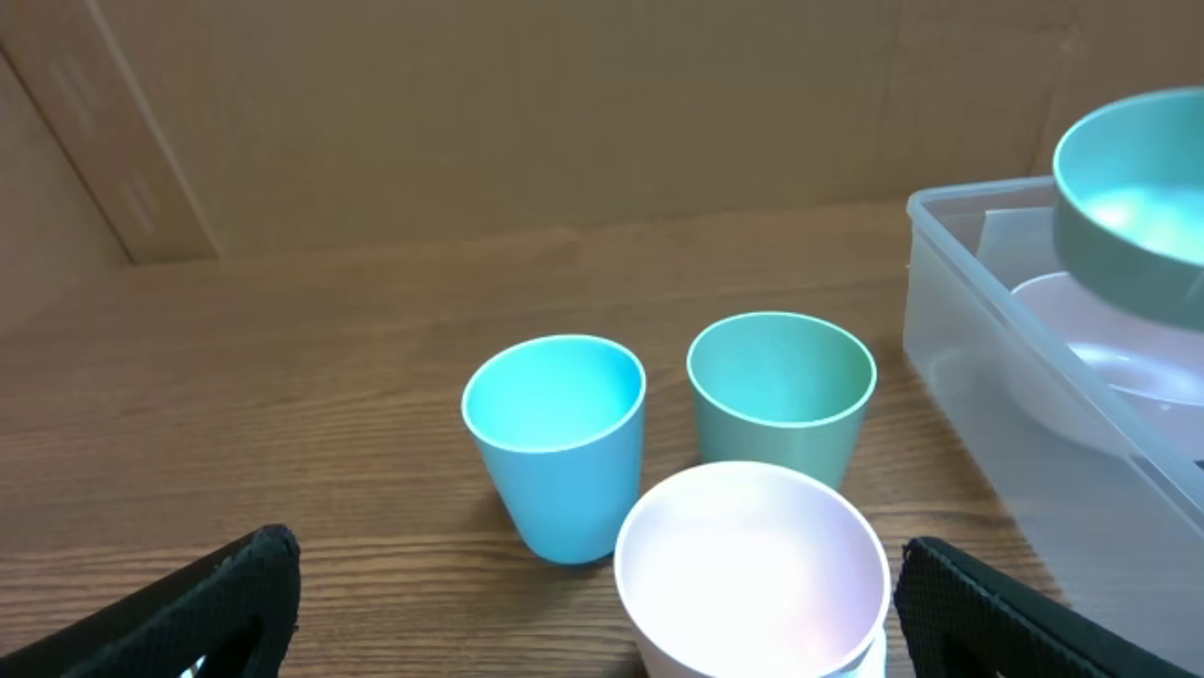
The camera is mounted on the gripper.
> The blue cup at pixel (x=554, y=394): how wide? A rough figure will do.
Approximately 6 centimeters.
